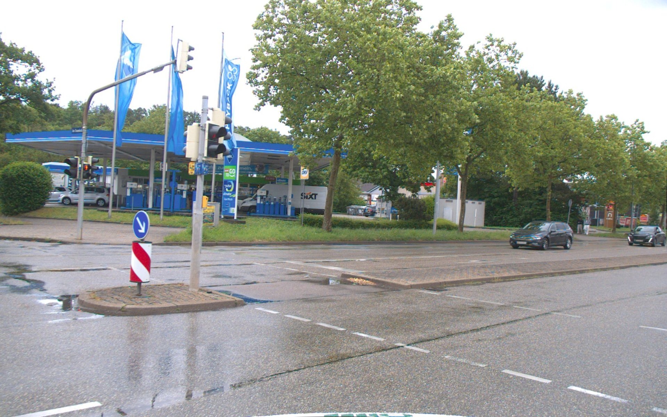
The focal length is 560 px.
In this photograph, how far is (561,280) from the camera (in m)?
14.1

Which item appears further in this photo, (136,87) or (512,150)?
(512,150)

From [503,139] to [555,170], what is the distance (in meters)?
15.6

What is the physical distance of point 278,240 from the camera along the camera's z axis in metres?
24.6

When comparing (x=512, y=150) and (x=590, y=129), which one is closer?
(x=512, y=150)

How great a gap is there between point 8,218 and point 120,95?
8.04 meters

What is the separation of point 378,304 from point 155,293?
3580mm

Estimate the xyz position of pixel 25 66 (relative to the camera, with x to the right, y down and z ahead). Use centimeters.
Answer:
(-1556, -656, 2787)

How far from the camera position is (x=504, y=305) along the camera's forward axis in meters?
9.74

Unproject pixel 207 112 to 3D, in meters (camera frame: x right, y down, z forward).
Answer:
(-2.23, -1.50, 9.51)

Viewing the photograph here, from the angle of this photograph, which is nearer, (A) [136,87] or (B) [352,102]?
(B) [352,102]

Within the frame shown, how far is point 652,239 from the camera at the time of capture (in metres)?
39.7

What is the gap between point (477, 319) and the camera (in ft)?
27.8

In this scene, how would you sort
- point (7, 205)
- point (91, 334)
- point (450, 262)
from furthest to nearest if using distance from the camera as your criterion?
point (7, 205) → point (450, 262) → point (91, 334)

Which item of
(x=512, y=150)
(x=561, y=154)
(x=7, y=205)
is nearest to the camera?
(x=7, y=205)

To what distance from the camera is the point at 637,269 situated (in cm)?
1845

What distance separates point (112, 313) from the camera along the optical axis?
8.04 m

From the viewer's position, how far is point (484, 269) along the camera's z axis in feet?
49.6

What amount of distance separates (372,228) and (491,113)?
9.34 meters

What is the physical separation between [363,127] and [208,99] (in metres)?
19.0

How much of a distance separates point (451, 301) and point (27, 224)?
896 inches

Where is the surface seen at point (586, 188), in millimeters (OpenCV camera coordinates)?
(26046, -1657, 59042)

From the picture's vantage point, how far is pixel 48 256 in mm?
14494
